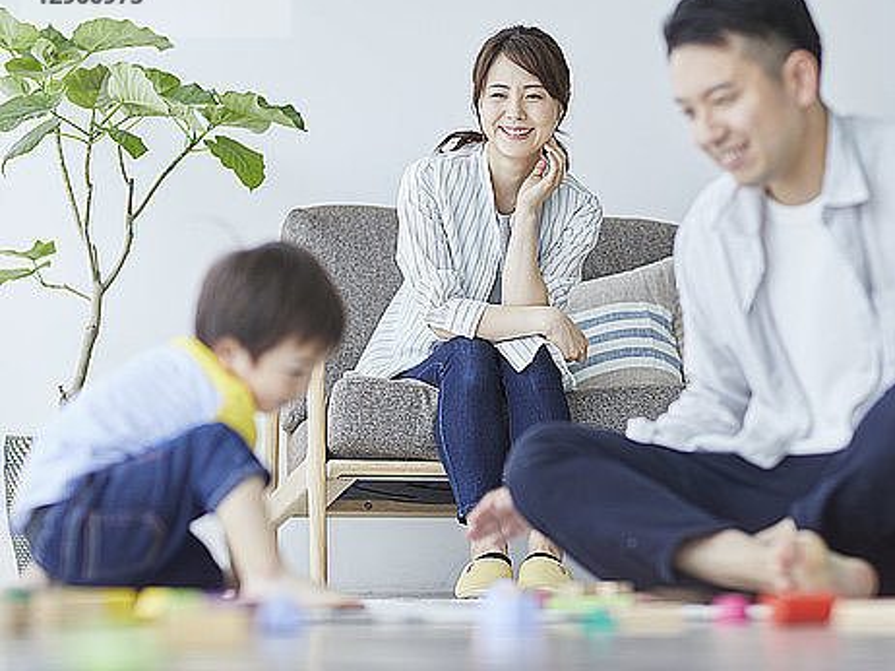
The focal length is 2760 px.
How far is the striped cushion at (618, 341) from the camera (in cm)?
488.6
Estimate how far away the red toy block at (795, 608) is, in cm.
298.5
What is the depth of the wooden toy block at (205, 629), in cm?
263.4
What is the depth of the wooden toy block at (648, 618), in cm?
298.6
